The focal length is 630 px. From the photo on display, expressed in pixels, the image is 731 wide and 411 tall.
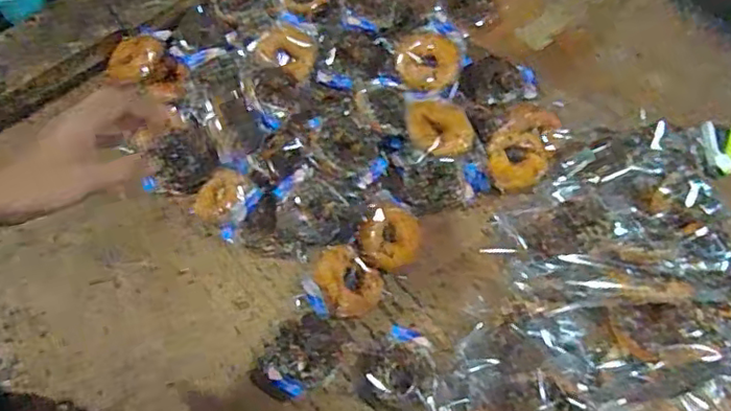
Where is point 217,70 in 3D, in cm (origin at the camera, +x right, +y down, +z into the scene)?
(-21.8, -19.8, 90.4)

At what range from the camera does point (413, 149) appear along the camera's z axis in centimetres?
87.2

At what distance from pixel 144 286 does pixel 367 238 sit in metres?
0.31

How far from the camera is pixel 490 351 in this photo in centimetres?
80.5

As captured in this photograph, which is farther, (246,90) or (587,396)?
(246,90)

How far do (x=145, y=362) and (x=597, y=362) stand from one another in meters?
0.56

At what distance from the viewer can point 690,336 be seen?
2.550 ft

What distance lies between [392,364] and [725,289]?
0.43 meters

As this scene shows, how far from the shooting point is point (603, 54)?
42.76 inches

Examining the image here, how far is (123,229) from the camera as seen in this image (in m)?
0.86

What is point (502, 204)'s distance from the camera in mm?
920

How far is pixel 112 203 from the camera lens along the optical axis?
864mm

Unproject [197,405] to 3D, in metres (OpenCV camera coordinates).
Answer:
(-0.214, 0.253, 0.794)

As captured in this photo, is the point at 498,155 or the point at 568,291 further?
the point at 498,155

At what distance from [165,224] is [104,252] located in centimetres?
9.1

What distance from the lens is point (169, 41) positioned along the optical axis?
93.9 cm

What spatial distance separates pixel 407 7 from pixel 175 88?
0.40m

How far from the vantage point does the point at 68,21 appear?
93.7 centimetres

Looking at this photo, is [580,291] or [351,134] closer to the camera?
[580,291]

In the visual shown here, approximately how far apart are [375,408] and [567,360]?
0.24m

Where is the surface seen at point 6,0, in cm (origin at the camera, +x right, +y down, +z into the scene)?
(-54.8, -31.3, 91.5)
